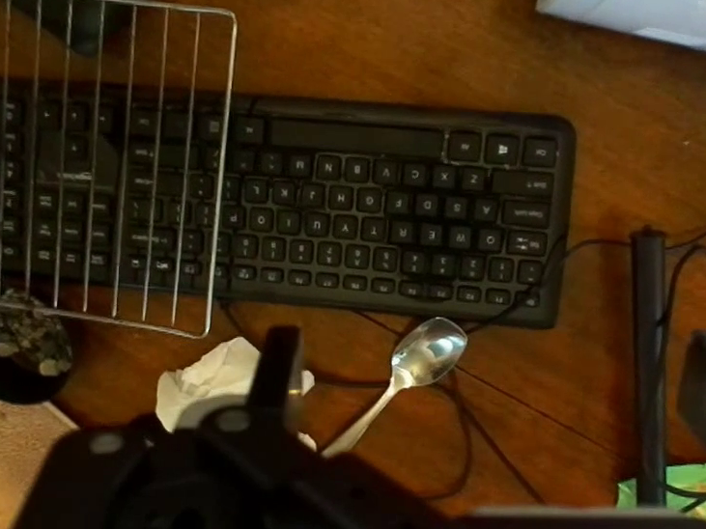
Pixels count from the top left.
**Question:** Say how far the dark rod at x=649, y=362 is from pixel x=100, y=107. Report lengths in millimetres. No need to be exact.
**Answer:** Roughly 388 millimetres

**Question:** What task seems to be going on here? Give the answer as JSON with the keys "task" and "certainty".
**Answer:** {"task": "A gripper is positioned over a cluttered desk, possibly to pick up or move one of the items, but nothing is clearly being held.", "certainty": "low"}

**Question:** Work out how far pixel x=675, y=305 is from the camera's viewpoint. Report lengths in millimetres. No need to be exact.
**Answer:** Roughly 467 millimetres

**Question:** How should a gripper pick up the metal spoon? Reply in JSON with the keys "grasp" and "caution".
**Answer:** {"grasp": "Close the jaws across the narrow handle and lift straight up.", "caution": "Avoid catching the thin cables lying near the spoon."}

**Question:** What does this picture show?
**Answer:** A view from above of a cluttered wooden desk with an upside-down black keyboard, a metal wire rack lying partly over it, a spoon, a crumpled piece of white material, cables and a dark rod, with part of a black gripper in the foreground.

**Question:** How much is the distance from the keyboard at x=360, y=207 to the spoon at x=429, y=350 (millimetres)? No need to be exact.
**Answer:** Roughly 104 millimetres

